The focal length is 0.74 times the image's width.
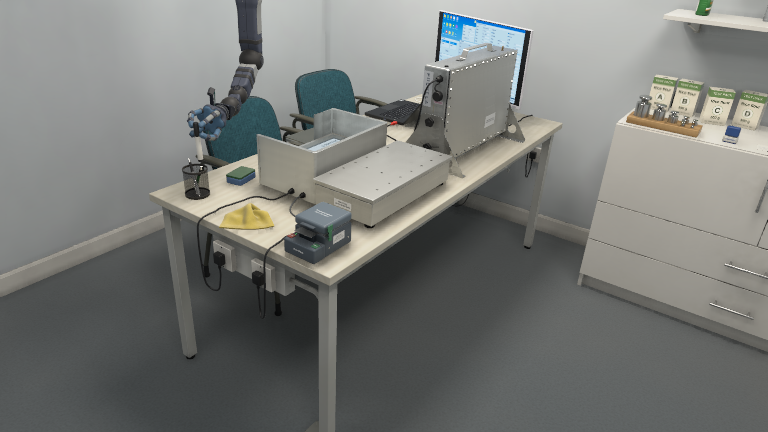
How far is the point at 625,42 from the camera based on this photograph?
2.75 m

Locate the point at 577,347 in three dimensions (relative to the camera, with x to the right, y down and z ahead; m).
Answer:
(0.827, 0.562, 2.446)

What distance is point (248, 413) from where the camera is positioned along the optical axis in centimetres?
203.5

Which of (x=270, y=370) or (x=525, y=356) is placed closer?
(x=270, y=370)

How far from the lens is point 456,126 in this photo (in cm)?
222.3

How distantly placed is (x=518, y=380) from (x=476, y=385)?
0.17 m

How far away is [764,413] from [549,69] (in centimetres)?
182.8

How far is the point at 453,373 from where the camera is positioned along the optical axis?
7.438ft

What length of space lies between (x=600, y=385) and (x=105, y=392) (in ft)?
6.15

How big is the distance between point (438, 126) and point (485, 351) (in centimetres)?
95.9

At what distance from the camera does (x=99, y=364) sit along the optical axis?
2214 mm

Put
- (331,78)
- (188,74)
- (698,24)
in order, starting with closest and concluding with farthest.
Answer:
1. (698,24)
2. (188,74)
3. (331,78)

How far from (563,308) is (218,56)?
7.328 feet

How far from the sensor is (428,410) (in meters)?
2.09

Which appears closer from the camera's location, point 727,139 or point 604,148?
point 727,139

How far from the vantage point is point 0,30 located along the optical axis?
7.372 feet

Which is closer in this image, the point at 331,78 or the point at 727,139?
the point at 727,139

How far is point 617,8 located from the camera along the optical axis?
271.9 centimetres

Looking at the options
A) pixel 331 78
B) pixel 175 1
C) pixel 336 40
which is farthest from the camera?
pixel 336 40

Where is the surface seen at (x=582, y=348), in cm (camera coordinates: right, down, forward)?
(84.7, 56.5, 244.2)

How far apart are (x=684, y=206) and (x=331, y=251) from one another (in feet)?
5.37

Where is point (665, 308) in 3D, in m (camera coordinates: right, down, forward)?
(1.318, 0.433, 2.680)

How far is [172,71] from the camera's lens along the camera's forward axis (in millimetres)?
2933
